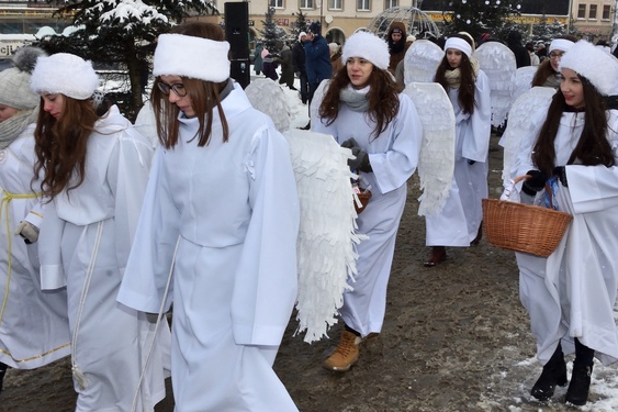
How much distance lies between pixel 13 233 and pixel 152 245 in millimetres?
1262

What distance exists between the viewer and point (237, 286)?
290cm

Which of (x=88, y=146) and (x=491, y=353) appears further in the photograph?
(x=491, y=353)

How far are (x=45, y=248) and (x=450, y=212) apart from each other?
4060mm

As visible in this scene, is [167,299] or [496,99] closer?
[167,299]

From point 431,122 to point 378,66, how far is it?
1.05 m

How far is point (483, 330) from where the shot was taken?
5.45m

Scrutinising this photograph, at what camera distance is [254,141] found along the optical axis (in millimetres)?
2955

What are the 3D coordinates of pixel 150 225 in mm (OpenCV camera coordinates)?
(-664, 84, 3283)

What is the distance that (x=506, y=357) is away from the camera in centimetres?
493

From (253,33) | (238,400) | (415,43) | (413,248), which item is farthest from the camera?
(253,33)

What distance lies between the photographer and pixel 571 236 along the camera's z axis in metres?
3.96

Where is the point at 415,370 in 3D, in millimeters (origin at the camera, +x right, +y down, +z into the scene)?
(666, 1031, 4775)

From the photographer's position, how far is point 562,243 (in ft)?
13.2

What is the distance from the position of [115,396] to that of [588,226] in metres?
2.59

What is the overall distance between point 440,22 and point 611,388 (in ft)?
211

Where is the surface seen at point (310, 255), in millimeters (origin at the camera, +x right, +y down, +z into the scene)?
(5, 222, 3464)

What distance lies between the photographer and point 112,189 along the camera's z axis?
3.83 meters

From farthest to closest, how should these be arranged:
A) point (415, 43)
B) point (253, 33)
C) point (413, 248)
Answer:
point (253, 33) > point (415, 43) > point (413, 248)

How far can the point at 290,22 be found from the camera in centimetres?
6207

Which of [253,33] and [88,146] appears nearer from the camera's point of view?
[88,146]

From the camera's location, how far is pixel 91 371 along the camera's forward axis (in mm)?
3846

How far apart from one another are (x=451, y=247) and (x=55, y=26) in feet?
84.2
